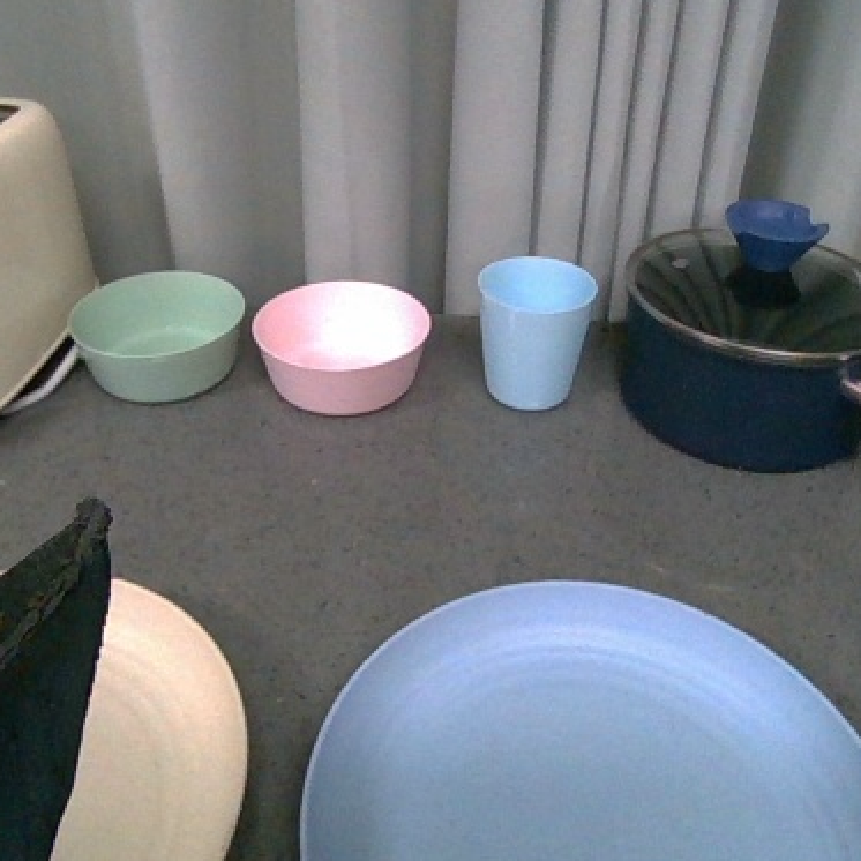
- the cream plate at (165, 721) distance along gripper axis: 17.5 centimetres.
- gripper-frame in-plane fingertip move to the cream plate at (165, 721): 11.0 centimetres to the left; 26.0 centimetres down.
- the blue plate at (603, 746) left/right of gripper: Right.
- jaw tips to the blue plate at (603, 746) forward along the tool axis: 17.1 centimetres.
